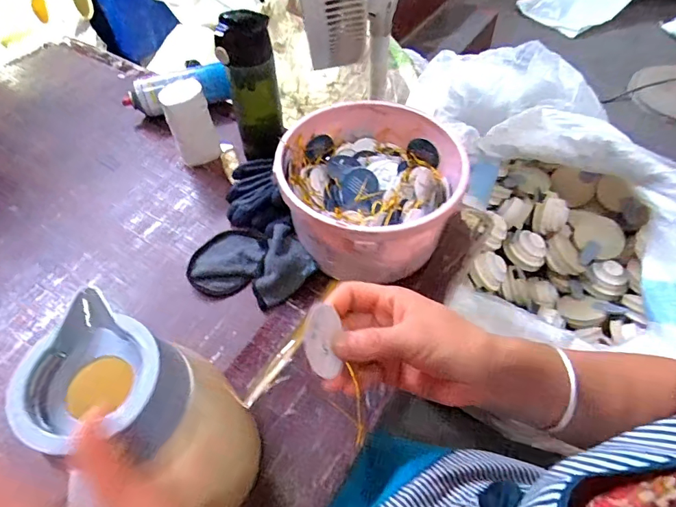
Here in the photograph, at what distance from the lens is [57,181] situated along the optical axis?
2.327 feet

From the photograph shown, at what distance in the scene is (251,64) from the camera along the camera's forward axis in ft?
1.88

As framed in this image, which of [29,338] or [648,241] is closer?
[29,338]

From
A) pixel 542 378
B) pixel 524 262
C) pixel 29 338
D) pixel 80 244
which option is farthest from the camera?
pixel 524 262

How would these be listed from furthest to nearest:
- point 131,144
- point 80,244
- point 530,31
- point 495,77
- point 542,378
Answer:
1. point 530,31
2. point 495,77
3. point 131,144
4. point 80,244
5. point 542,378

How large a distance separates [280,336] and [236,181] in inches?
10.55

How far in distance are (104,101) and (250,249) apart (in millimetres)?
493

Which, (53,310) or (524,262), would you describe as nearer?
(53,310)

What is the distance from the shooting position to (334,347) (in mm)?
313

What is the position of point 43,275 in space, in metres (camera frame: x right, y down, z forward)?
(-0.396, 0.030, 0.597)

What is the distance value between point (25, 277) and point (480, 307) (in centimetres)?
67.2

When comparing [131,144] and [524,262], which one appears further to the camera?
[524,262]

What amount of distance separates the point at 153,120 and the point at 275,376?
1.763 ft

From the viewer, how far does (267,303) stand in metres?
0.56

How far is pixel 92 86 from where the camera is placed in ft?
2.86

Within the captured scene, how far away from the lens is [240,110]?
65.9 centimetres

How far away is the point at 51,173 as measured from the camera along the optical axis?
719 millimetres

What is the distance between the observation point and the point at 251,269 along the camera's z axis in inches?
22.86

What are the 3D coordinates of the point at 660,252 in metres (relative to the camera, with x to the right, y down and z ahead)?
(0.522, -0.002, 0.719)

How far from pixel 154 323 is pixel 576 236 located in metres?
0.81

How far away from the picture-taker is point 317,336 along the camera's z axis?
290 mm

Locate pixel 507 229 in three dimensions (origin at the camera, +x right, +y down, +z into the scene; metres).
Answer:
(0.335, -0.047, 0.876)

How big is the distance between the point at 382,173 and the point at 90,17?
1739 mm
